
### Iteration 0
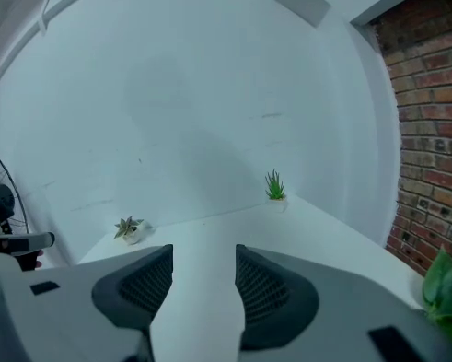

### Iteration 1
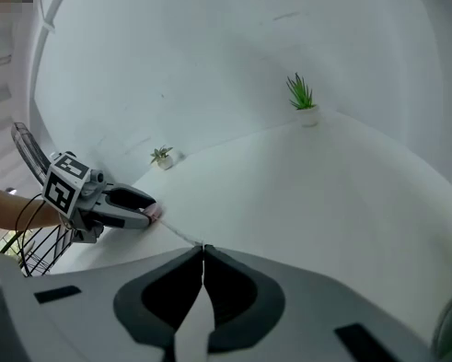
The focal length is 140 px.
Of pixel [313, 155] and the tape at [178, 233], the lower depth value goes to the tape at [178, 233].
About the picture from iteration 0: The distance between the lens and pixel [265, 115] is 44.1 centimeters.
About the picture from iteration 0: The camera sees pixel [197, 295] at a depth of 21.0 centimeters.
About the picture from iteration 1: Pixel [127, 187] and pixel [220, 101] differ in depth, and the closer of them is pixel [127, 187].
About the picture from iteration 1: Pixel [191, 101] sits 42.9 centimeters from the camera.
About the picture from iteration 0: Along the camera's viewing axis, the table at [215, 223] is 44.4 centimeters out.
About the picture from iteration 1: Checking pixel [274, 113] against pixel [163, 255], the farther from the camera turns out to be pixel [274, 113].
